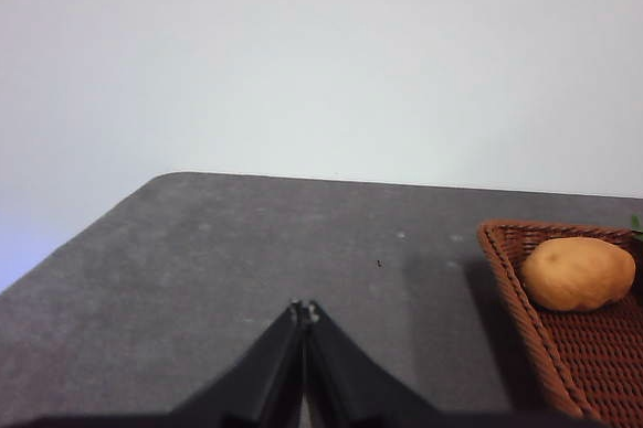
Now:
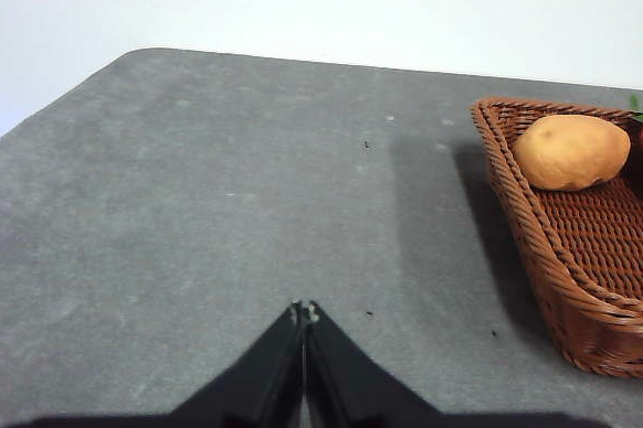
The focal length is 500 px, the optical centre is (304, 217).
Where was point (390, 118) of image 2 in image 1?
[401, 236]
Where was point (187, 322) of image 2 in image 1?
out of view
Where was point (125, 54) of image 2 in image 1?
[153, 179]
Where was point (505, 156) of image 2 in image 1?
[511, 282]
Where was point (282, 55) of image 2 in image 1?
[297, 175]
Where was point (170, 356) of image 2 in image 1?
out of view
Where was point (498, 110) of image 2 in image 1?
[504, 232]
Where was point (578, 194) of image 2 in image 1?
[589, 315]
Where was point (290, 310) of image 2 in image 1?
on the gripper
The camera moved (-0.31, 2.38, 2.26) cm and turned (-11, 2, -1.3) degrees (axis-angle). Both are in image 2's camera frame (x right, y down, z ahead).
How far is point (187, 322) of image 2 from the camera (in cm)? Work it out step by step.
Same point in image 1: out of view, so can't triangulate
Depth by eye: about 29.4 cm
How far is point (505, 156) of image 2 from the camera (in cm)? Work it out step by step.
Same point in image 1: (511, 282)
Lens distortion: small
Corrected for the turn = (511, 282) rotated by (11, -2, 1.3) degrees = (489, 190)
Disparity in y = 190 - 156 = 34 px
Pixels from centre = 190 - 217 = -27 px
Depth = (focal length * move down - pixels from centre * move ahead) / disparity = (500 * 2.38 - (-27) * 2.26) / 34 = (1190 - (-61.02)) / 34 = 1251.02 / 34 = 36.8 cm
